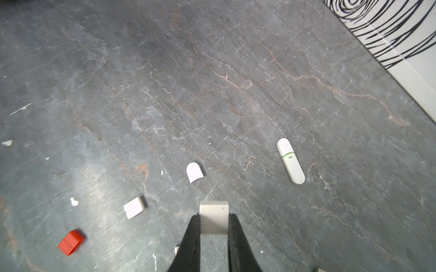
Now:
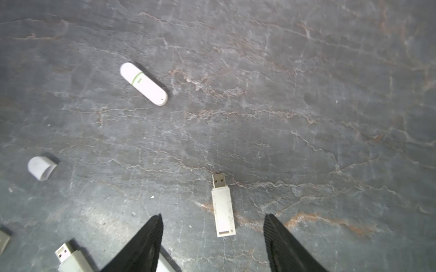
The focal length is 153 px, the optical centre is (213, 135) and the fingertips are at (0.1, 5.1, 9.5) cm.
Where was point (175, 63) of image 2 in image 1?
[315, 158]
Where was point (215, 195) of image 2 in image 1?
out of view
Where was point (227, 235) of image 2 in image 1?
out of view
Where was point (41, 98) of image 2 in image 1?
[213, 121]
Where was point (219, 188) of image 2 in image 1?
out of view
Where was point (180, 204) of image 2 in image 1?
out of view
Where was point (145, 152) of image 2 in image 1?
[270, 211]
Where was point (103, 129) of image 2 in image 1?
[246, 172]
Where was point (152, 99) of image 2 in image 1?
[293, 176]
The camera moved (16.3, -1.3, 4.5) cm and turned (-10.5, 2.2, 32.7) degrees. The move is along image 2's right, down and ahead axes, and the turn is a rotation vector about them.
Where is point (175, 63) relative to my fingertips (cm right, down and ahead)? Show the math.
In image 1: (315, 158)
Lens distortion: small
Corrected for the turn = (315, 158) rotated by (10.5, -2.2, -32.7) degrees = (298, 74)
Shift in x = 298 - 175 = 123 px
Pixels from centre = 298 - 213 = 85 px
Depth = (focal length * move right - pixels from centre * move ahead) / shift = (153 * 16.3 - 85 * 4.5) / 123 = (2493.9 - 382.5) / 123 = 2111.4 / 123 = 17.2 cm
Right of the camera ~ -4.3 cm
Down from the camera ~ -7.5 cm
Offset = (right, down, depth) - fingertips = (-4.3, -7.5, 17.2) - (0.1, 5.1, 9.5) = (-4.4, -12.6, 7.7) cm
Is that point where the fingertips would close? no
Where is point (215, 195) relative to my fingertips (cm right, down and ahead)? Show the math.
In image 1: out of view, so can't triangulate
Depth by eye ~ 14.8 cm
Right of the camera ~ 0.2 cm
Down from the camera ~ 5.4 cm
Offset = (right, down, depth) - fingertips = (0.2, 5.4, 14.8) - (0.1, 5.1, 9.5) = (0.1, 0.3, 5.3) cm
Is that point where the fingertips would close? no
